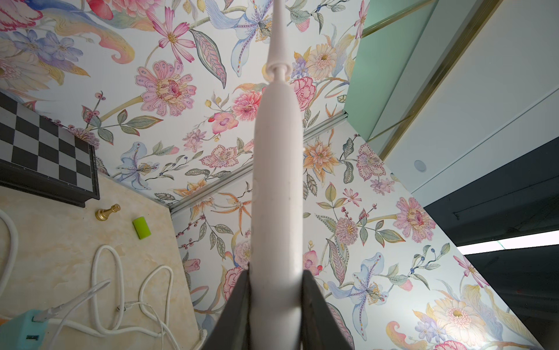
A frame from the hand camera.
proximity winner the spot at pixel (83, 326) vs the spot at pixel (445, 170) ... spot at pixel (83, 326)
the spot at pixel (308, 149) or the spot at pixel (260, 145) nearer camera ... spot at pixel (260, 145)
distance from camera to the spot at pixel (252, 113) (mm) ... 724
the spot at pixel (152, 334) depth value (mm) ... 464
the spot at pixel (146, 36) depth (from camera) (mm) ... 405
